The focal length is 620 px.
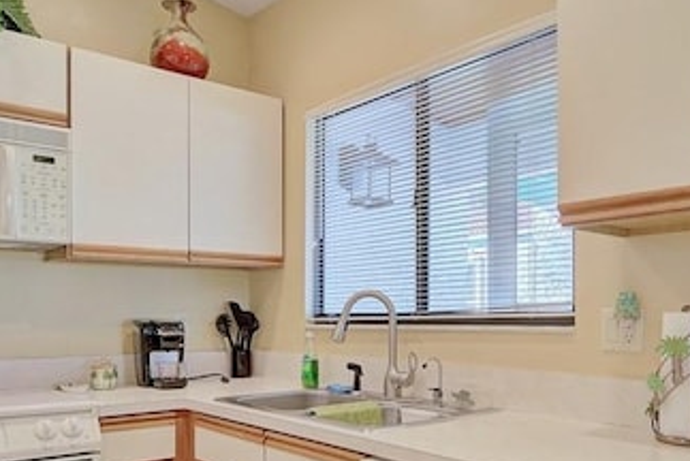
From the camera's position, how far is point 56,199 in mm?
2303

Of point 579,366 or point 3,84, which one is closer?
point 579,366

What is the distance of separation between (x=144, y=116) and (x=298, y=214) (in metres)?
0.75

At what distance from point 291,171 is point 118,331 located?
1.05 m

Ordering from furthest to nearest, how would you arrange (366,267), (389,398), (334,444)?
(366,267) > (389,398) > (334,444)

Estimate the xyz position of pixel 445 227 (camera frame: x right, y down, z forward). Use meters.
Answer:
(0.36, 0.00, 2.20)

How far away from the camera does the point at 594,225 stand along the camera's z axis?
146 centimetres

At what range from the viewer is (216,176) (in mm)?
2731

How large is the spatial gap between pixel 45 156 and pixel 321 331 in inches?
48.7

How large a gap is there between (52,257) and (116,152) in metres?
0.50

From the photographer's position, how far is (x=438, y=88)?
89.3 inches

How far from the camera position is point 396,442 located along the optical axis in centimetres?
134

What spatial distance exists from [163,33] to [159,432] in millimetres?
1661

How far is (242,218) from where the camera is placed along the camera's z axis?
278cm

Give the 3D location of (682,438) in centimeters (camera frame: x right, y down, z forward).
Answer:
(76, 47, 130)

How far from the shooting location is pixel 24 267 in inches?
99.1

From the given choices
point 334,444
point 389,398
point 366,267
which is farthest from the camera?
point 366,267

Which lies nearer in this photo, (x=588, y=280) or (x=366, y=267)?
(x=588, y=280)

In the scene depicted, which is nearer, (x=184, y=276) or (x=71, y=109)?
(x=71, y=109)

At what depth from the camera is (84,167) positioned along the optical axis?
94.0 inches

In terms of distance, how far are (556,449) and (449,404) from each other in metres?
0.70

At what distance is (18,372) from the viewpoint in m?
2.42

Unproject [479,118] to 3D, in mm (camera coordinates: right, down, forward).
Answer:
(454, -361, 2113)
